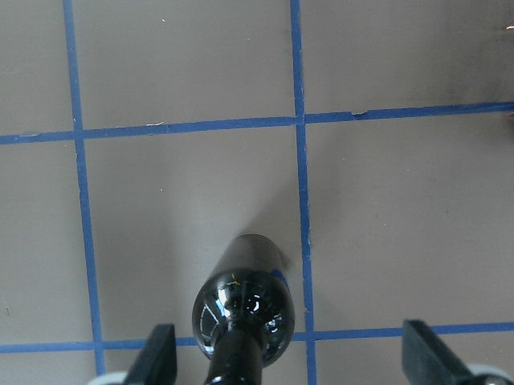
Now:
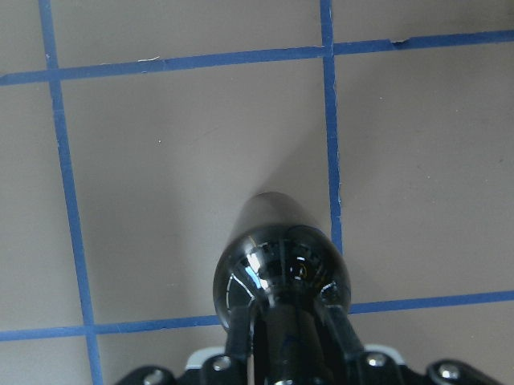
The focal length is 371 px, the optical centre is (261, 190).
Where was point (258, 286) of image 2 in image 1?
[222, 315]
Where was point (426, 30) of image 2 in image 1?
[381, 104]
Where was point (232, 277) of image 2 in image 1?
[205, 307]
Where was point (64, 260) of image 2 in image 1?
[79, 285]
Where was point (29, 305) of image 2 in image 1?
[48, 322]
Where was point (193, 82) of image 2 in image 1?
[190, 143]
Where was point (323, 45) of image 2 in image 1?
[296, 115]
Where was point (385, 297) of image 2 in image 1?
[349, 327]
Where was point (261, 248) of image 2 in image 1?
[229, 286]
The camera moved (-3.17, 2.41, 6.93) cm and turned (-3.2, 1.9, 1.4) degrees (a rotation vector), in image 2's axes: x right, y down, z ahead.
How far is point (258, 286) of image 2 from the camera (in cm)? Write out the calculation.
Match in image 1: (222, 315)
Lens distortion: small
Without the rotation = (222, 315) rotated by (3.2, -1.9, -1.4) degrees = (213, 294)
Parallax in x = 213 − 258 = -45 px
Pixels from centre = 213 − 261 = -48 px
Depth = (focal length × move right − pixels from centre × move ahead) ÷ parallax = (371 × (-3.17) − (-48) × 6.93) ÷ (-45) = (-1176.07 − (-332.64)) ÷ (-45) = -843.43 ÷ (-45) = 18.7 cm
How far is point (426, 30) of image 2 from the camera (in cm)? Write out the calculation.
Match in image 1: (381, 104)
Lens distortion: small
Without the rotation = (381, 104) rotated by (3.2, -1.9, -1.4) degrees = (367, 80)
Parallax in x = 367 − 426 = -59 px
Pixels from centre = 367 − 261 = 106 px
Depth = (focal length × move right − pixels from centre × move ahead) ÷ parallax = (371 × (-3.17) − 106 × 6.93) ÷ (-59) = (-1176.07 − 734.58) ÷ (-59) = -1910.65 ÷ (-59) = 32.4 cm
